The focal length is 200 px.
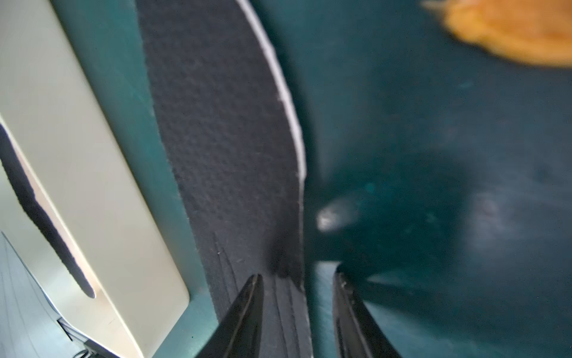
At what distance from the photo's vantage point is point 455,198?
63 millimetres

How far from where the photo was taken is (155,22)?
3.31 inches

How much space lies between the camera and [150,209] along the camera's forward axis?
0.462ft

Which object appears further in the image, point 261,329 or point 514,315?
point 261,329

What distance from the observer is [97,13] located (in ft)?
0.338

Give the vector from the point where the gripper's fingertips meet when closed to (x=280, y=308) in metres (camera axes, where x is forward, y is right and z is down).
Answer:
(0.017, -0.010, 0.018)

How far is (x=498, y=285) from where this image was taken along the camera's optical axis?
6.6 cm

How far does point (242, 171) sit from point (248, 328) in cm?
5.6

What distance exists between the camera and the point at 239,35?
0.230ft

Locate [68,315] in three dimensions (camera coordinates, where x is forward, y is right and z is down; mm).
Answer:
(200, -221, 130)

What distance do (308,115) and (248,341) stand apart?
0.267 feet

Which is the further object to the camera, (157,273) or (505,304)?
(157,273)

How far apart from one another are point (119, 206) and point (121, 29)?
3.64 inches

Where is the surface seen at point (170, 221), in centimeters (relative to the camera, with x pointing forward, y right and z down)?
(13.5, -8.0, 2.9)

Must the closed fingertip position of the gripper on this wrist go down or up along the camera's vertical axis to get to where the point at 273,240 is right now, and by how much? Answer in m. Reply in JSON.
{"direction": "up", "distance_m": 0.022}

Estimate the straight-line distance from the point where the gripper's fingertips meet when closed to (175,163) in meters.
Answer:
0.089

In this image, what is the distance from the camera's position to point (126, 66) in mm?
105

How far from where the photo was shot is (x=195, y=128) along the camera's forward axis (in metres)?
0.093

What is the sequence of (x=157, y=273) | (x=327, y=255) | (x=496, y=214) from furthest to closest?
1. (x=157, y=273)
2. (x=327, y=255)
3. (x=496, y=214)

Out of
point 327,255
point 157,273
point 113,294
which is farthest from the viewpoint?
point 157,273

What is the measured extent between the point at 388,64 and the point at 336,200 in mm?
46

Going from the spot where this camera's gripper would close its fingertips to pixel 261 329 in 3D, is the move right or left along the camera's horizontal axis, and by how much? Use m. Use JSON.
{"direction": "left", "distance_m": 0.019}

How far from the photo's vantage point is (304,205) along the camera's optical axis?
0.284ft

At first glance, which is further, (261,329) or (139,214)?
(139,214)

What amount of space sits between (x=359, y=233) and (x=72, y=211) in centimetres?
14.8

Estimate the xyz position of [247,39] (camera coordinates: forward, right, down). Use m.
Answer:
(0.070, -0.015, -0.044)

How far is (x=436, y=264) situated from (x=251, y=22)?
101 millimetres
